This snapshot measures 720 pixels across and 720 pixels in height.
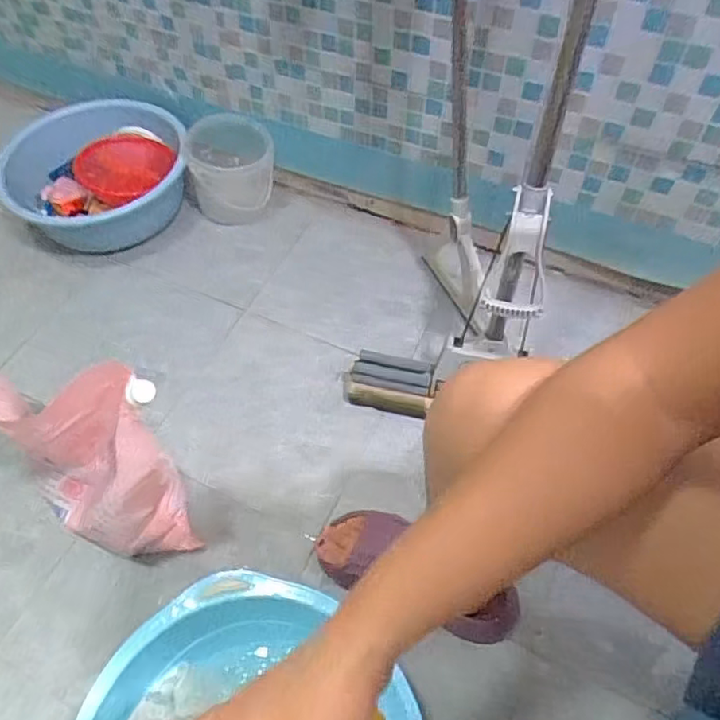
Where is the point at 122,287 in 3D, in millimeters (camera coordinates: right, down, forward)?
(-443, -135, 1098)

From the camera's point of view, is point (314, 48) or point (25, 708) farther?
point (314, 48)

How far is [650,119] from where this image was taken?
81.0 centimetres

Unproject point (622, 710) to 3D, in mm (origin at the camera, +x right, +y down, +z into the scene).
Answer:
(307, 411, 702)

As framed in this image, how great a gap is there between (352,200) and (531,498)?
96.3cm

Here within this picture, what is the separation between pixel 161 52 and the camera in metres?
1.14

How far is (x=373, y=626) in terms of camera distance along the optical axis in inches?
11.23

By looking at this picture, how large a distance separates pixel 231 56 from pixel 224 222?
0.982 feet

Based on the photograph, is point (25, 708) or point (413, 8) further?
point (413, 8)

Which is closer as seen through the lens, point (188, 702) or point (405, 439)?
point (188, 702)

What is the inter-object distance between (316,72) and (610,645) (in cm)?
97.1

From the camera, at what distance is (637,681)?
0.71m

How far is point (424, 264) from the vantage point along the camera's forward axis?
1098mm

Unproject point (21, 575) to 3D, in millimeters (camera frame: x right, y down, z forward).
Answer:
(-456, 289, 787)

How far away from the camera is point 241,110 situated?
3.760ft

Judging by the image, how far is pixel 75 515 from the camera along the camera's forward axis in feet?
2.54

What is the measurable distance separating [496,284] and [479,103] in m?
0.34

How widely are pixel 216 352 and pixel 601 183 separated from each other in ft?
2.20

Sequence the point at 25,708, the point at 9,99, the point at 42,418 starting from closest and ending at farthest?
the point at 42,418 < the point at 25,708 < the point at 9,99

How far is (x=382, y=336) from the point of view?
3.304ft

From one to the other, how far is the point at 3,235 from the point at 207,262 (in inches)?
17.51

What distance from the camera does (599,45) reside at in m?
0.76

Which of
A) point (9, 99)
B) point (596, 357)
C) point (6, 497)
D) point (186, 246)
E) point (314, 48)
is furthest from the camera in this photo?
point (9, 99)
